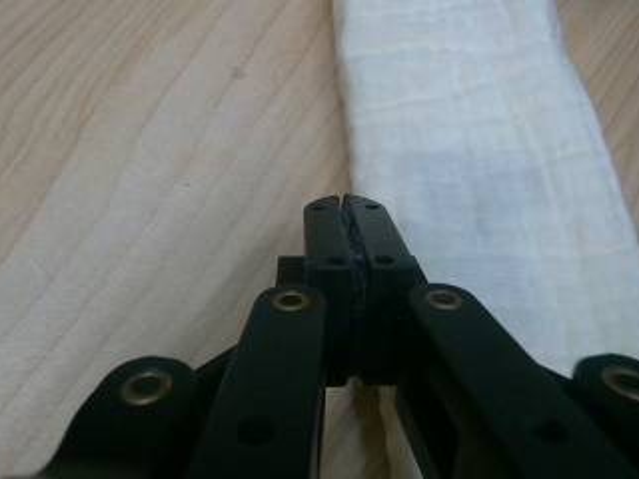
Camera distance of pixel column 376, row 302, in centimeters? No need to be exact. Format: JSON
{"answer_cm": 8}

